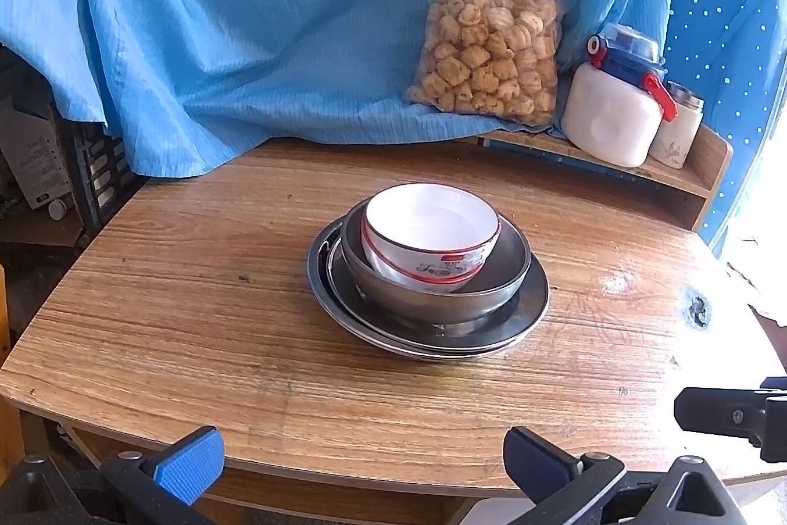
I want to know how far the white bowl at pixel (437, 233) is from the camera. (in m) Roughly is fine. It's about 0.26 m away.
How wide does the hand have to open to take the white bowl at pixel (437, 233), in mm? I'd put it at 83 mm.
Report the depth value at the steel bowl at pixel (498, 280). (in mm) Close to 264 mm.
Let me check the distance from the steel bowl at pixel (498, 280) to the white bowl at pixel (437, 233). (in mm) Estimated: 48 mm.
